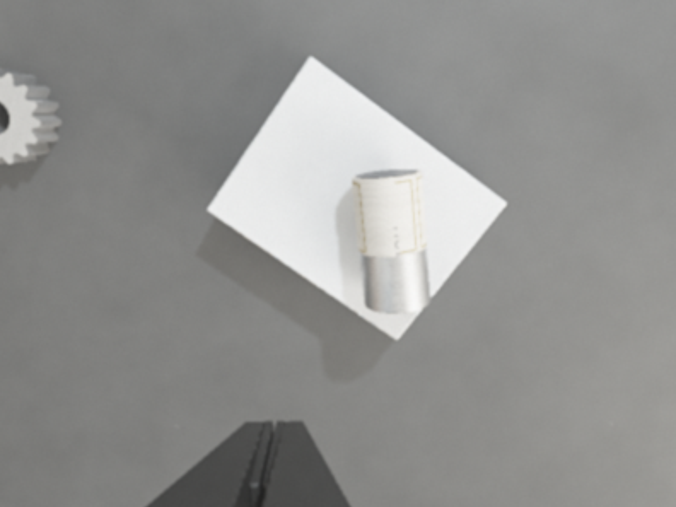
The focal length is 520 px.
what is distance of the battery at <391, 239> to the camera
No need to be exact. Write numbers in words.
Eighteen centimetres.

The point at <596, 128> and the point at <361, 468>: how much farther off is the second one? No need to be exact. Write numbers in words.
Five centimetres.

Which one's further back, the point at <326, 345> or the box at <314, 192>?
The point at <326, 345>.

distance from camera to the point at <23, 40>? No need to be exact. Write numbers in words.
Twenty-two centimetres.

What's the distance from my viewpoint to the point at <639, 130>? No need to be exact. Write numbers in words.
Twenty-two centimetres.

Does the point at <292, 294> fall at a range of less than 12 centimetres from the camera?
No.

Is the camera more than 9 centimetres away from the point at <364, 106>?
Yes.

